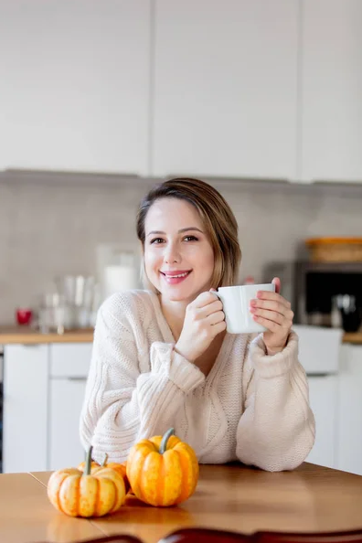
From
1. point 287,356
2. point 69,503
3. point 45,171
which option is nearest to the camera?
point 69,503

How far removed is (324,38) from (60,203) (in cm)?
135

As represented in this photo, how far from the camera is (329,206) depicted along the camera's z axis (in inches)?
154

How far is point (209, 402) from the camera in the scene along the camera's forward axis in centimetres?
160

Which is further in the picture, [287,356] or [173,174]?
[173,174]

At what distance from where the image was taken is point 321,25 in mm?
3559

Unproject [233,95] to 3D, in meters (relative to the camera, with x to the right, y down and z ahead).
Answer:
(0.22, -0.74, 3.46)

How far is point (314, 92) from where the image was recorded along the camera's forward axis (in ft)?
11.7

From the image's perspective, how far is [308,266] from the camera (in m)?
3.54

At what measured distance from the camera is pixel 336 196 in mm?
3904

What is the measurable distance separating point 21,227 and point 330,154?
137 cm

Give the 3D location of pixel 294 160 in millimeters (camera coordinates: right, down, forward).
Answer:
(489, -477, 3523)

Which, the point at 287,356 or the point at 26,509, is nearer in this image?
the point at 26,509

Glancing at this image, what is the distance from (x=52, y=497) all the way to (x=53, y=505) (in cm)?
6

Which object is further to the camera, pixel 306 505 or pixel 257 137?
pixel 257 137

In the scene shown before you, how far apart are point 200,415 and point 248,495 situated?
382 mm

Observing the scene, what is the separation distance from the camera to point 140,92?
3.35 metres

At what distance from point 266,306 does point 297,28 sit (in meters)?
2.49

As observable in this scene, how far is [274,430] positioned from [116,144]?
203cm

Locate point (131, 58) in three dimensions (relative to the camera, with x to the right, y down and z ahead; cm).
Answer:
(-20, -87, 334)

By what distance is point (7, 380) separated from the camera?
2.96m

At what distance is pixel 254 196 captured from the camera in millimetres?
3812

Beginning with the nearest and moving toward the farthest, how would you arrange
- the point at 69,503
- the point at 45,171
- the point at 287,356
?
the point at 69,503, the point at 287,356, the point at 45,171
